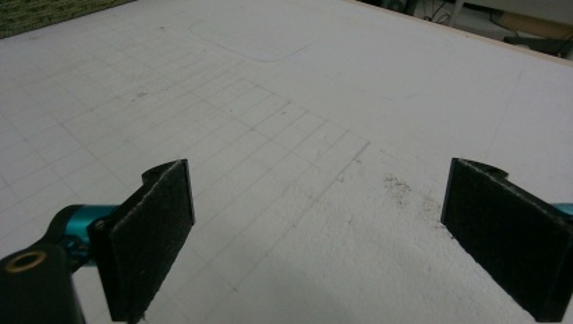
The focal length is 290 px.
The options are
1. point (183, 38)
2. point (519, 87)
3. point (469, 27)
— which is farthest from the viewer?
point (469, 27)

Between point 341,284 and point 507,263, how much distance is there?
3.56 inches

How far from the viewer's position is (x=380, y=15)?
0.405 metres

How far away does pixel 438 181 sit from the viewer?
0.200 metres

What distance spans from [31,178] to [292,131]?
17.9 centimetres

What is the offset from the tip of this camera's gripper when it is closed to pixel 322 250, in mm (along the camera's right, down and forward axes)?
(11, 43, 50)

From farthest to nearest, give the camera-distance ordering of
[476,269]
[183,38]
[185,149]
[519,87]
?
[183,38]
[519,87]
[185,149]
[476,269]

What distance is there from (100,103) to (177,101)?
0.065 meters

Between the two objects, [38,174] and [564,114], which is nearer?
[38,174]

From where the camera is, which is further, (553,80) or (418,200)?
(553,80)

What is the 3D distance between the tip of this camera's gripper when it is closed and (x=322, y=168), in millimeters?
94

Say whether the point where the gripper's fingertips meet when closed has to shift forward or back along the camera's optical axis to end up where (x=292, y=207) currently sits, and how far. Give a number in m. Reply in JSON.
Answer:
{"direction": "forward", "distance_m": 0.069}

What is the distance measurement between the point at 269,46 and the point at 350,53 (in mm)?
91

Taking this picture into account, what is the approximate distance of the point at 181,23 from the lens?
0.367 metres

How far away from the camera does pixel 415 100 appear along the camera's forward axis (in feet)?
0.870

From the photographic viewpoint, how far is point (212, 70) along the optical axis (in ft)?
0.950

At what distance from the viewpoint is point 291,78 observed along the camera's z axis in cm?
28.4

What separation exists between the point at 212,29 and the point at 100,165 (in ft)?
0.758

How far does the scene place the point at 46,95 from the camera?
254 mm

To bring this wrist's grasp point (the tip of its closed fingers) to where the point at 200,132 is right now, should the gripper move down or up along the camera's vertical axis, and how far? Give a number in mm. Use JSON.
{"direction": "up", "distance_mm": 28}

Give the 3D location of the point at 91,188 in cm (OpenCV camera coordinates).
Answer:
(-12.4, 1.7, 18.6)

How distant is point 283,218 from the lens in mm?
176

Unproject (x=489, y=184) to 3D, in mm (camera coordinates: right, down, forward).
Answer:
(54, 6, 78)

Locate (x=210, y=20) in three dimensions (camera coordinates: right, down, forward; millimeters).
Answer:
(-97, -180, 375)

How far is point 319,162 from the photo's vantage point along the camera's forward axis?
8.18 inches

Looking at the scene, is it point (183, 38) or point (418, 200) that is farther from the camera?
point (183, 38)

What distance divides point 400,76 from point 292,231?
8.25 inches
